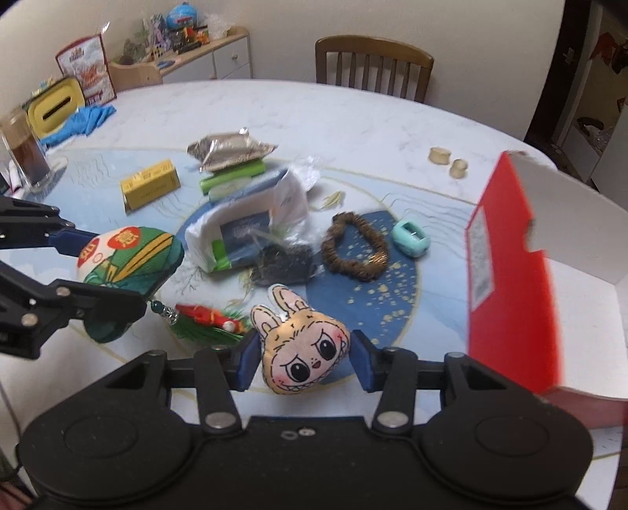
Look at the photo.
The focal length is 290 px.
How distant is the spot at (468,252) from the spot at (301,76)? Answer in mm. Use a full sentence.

The actual distance between the spot at (301,76) and the spot at (468,252) is close to 1193mm.

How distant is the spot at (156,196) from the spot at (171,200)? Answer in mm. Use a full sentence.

The actual distance between the spot at (171,200) and the spot at (156,196) is close to 22mm.

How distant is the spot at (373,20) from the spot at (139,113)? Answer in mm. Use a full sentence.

The actual distance between the spot at (139,113) and the spot at (373,20) is close to 930mm.

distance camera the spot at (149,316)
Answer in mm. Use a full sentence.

In camera coordinates, the spot at (149,316) has a depth of 232mm.

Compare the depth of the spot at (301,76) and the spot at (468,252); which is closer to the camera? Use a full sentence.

Between the spot at (468,252) and the spot at (301,76), the nearer to the camera turns out to be the spot at (468,252).

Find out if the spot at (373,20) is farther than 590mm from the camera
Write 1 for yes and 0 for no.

1

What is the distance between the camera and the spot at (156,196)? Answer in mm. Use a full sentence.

In this image, the depth of the spot at (156,196) is roughly 319mm.

